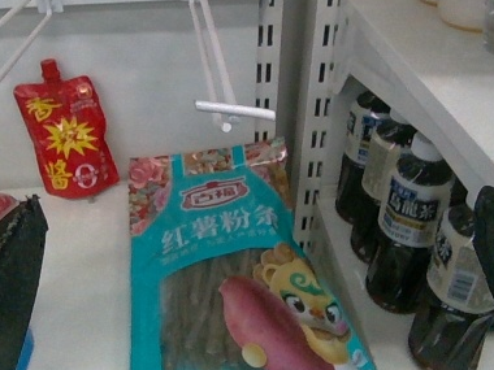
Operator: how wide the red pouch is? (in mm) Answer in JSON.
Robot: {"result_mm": 91}
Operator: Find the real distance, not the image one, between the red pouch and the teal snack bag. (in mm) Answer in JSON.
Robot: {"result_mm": 285}
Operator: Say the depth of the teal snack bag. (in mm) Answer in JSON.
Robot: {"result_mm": 456}
